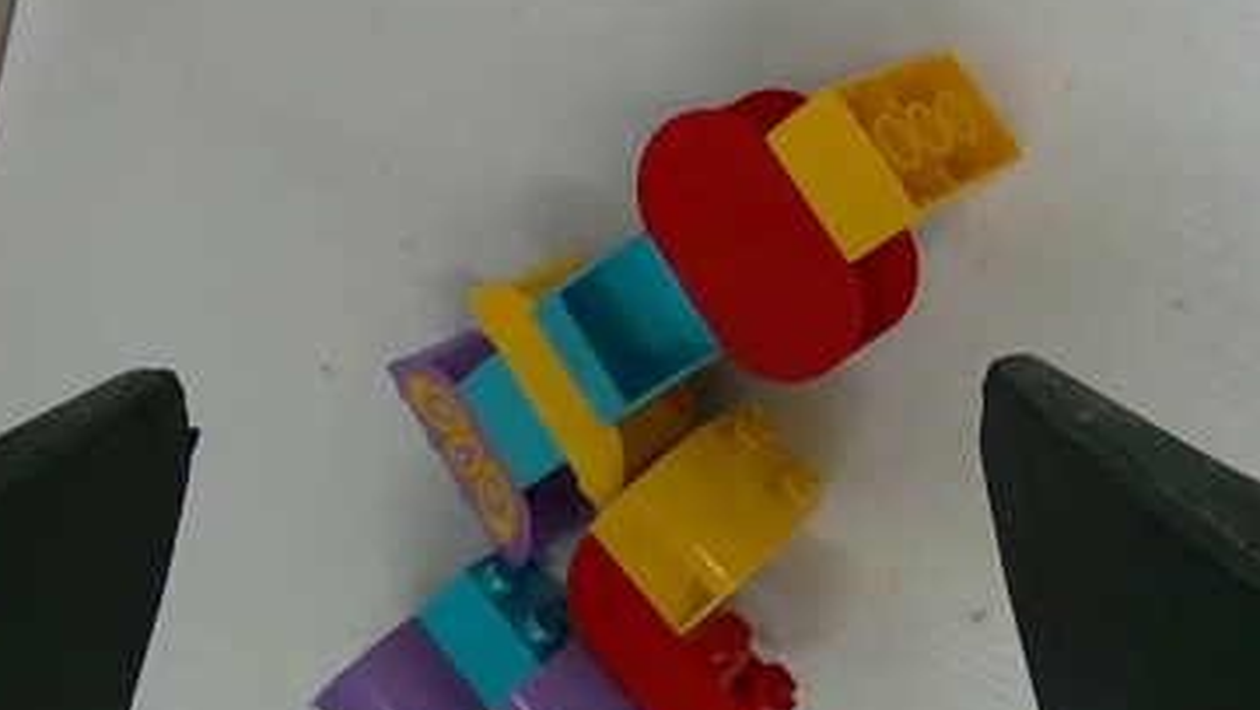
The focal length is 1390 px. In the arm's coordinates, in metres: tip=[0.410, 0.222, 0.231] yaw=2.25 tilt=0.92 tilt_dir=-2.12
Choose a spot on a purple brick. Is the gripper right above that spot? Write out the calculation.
Purple brick: pixel (400, 708)
Spot straight below the gripper: (921, 280)
Offset right in the image ≈ -0.125 m
Offset up in the image ≈ -0.107 m
Image right, in the arm's axes = (cos(yaw), sin(yaw)) = (cos(2.25), sin(2.25)) = (-0.628, 0.778)
Image up, in the arm's axes = (-sin(yaw), cos(yaw)) = (-0.778, -0.628)
Move = offset right · image right + offset up · image up = -0.125 · (-0.628, 0.778) + (-0.107) · (-0.778, -0.628) = (0.162, -0.030) m
Target = tip + move = (0.410, 0.222) + (0.162, -0.030) = (0.572, 0.192) m
Length of the move = √(0.162² + (-0.030)²) = 0.165 m
Lined up (within 0.02 m)? 0.165 ≥ 0.02, so no
